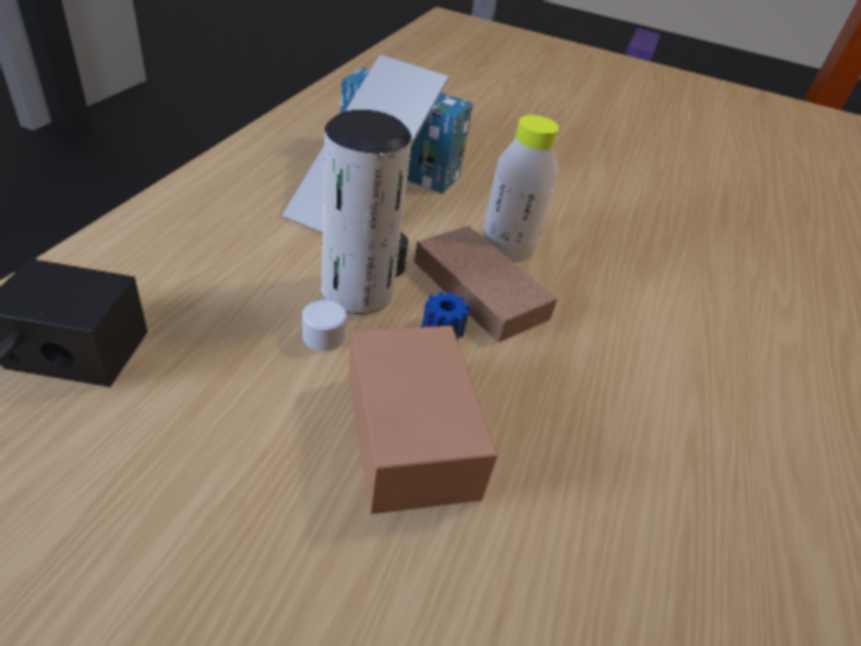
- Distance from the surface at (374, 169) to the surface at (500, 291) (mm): 139
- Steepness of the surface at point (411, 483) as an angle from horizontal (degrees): 90
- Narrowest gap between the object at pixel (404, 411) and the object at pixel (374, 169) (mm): 58
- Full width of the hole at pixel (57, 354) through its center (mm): 19
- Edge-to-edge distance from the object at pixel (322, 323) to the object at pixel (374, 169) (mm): 12
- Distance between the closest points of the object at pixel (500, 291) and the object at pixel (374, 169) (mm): 35
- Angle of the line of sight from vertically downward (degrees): 49
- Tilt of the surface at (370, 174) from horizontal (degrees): 90
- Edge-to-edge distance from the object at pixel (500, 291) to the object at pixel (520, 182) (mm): 12
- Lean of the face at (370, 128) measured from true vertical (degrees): 90
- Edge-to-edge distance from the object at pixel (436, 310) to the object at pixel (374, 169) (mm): 29
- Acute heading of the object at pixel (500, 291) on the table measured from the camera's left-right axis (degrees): 54
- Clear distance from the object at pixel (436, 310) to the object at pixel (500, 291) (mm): 11
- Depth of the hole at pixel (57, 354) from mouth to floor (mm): 7
